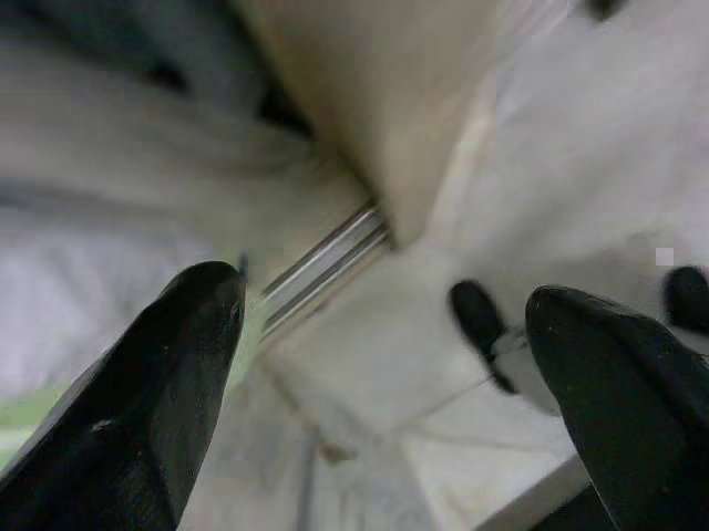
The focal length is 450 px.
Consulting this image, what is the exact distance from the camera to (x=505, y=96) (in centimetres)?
68.7

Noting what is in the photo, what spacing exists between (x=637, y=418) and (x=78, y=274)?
0.966 ft

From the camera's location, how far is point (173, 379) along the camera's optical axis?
6.4 centimetres

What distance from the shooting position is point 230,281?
9.4 centimetres

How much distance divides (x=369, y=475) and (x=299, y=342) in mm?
236

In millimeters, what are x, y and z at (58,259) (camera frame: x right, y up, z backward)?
(-174, 5, -259)

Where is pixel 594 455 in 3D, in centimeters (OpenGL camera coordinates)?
(4.1, -3.3, -7.8)

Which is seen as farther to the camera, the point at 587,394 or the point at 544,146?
the point at 544,146

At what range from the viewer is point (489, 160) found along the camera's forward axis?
69.3cm

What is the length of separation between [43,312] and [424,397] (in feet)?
1.84

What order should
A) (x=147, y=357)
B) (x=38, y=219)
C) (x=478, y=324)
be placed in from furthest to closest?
(x=478, y=324), (x=38, y=219), (x=147, y=357)

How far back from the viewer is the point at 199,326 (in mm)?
74

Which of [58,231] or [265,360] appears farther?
[265,360]

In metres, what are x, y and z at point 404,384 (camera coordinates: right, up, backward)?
(0.073, -0.185, -0.706)

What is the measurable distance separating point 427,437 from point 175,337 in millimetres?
686

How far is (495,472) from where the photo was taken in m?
0.68

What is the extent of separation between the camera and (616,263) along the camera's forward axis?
0.67m

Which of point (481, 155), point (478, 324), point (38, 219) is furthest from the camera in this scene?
point (481, 155)

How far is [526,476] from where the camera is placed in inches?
26.80

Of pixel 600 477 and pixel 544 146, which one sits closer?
pixel 600 477

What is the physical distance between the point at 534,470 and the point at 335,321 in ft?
1.24

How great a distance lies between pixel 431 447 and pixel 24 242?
0.61 m

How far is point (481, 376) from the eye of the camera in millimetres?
689
